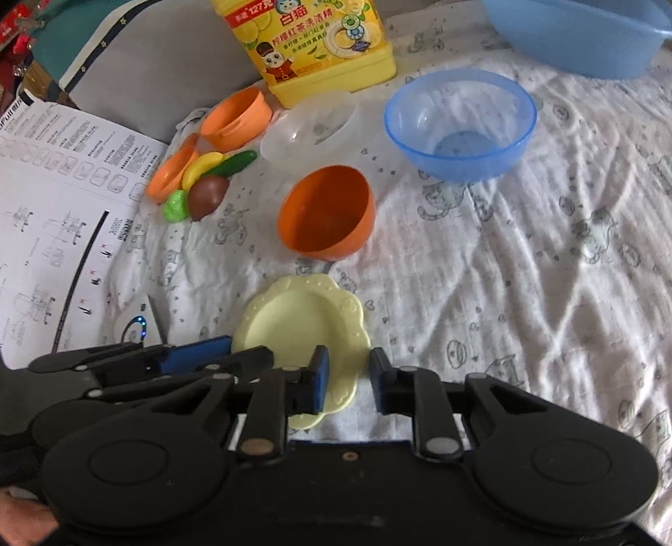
Along the camera's viewing axis, the point at (170, 46) is 14.4 inches out.
Along the camera's viewing axis, the point at (347, 394) is 6.2 inches out.
Along the camera's viewing axis, the point at (278, 31) is 9.6 inches out.
Along the camera's viewing axis, the point at (145, 394) is 4.4 inches out.
Along the camera's viewing axis, the point at (337, 73) is 11.2 inches out.
Along the camera's viewing axis, the point at (236, 58) is 15.7 inches out.
